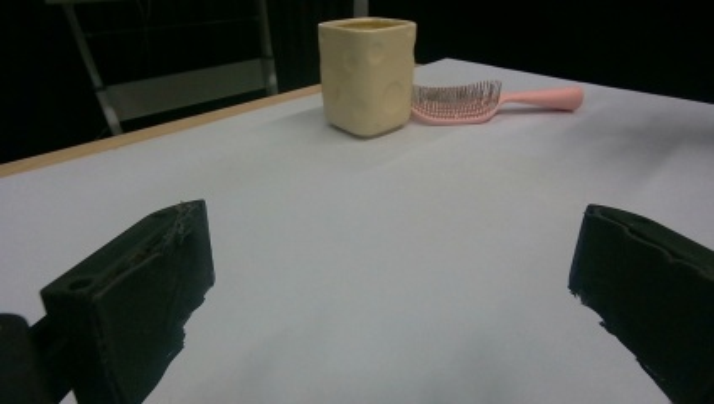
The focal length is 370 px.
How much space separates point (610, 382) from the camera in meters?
0.166

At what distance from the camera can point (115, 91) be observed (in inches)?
58.10

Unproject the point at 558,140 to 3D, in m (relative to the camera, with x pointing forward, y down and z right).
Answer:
(0.390, -0.066, 0.216)

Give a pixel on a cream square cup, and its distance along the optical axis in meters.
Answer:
(366, 74), 0.355 meters

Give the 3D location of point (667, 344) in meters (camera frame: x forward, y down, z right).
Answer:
(0.068, 0.027, 0.058)

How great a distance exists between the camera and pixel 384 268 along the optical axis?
23.0cm

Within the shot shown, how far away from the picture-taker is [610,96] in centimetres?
51.2

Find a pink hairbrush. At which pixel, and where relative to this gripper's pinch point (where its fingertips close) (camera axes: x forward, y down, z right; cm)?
[484,101], offset (33.7, -13.2, 14.7)

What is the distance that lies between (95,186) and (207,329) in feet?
0.703

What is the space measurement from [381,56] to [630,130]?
0.976ft

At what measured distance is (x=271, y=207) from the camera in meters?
0.289

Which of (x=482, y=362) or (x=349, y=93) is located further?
(x=349, y=93)

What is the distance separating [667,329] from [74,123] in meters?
1.881

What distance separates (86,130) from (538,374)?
1849 millimetres

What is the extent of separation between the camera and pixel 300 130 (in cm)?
42.5

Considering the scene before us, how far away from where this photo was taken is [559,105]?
1.489 feet

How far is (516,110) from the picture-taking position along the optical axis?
47.1 cm

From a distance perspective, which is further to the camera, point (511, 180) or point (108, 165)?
point (108, 165)
